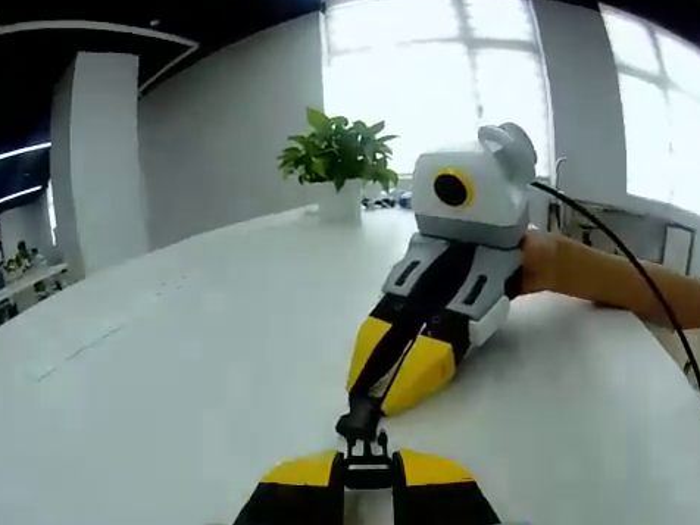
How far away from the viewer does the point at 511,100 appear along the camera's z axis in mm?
1924

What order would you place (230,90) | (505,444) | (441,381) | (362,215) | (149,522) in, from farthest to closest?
(230,90) → (362,215) → (441,381) → (505,444) → (149,522)

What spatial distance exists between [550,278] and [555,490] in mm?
178

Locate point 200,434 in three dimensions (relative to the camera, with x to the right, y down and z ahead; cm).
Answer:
(-8.4, 9.1, 13.8)

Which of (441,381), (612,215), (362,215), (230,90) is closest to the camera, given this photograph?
(441,381)

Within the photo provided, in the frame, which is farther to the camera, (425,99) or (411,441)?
(425,99)

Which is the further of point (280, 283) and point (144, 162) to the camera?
point (144, 162)

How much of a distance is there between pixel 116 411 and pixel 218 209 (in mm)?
2899

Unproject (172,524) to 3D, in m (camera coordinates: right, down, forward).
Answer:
(-0.078, 0.106, 0.080)

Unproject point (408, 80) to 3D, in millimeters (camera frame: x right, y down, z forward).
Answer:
(440, -1462, 2137)

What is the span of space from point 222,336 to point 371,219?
0.703 meters

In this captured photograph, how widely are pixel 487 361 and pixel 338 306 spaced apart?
15.3cm

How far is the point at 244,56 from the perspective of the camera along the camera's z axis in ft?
7.621

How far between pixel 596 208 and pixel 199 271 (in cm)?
248.3

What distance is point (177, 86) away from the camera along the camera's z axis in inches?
101.74

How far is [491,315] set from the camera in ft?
0.519

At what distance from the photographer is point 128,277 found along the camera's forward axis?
0.534m

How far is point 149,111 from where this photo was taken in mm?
2747

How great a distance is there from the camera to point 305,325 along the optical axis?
0.262 m

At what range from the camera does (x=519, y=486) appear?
92 millimetres

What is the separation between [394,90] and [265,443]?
2560 mm

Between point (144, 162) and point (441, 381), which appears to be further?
point (144, 162)

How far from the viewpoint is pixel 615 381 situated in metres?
0.139
